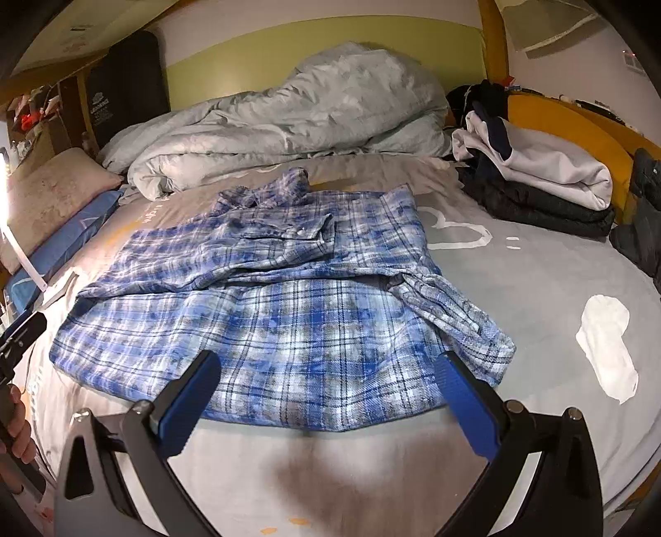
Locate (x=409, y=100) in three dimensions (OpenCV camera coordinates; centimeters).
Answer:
(20.9, -46.1, 51.0)

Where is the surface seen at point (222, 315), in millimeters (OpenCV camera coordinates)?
(-107, 37, 239)

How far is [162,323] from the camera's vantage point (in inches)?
9.66

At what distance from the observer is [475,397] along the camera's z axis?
71 millimetres

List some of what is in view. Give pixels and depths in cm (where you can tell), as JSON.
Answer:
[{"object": "collar", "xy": [269, 190], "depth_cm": 45.2}, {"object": "white sock", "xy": [607, 347]}]

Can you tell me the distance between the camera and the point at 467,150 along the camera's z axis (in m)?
0.338

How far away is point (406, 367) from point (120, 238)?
0.721m

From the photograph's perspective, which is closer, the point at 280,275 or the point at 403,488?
the point at 403,488

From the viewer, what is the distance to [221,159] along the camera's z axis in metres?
0.606

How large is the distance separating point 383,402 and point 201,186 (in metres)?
0.738

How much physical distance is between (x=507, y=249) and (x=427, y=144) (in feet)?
1.397

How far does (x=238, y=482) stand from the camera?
0.128 metres

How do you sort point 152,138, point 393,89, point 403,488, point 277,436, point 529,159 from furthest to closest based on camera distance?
point 152,138, point 393,89, point 529,159, point 277,436, point 403,488

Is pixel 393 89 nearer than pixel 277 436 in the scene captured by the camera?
No

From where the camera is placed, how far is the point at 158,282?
11.29 inches

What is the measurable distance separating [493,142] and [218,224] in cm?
45.0

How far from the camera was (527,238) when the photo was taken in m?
0.265

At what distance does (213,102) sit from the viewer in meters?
0.656
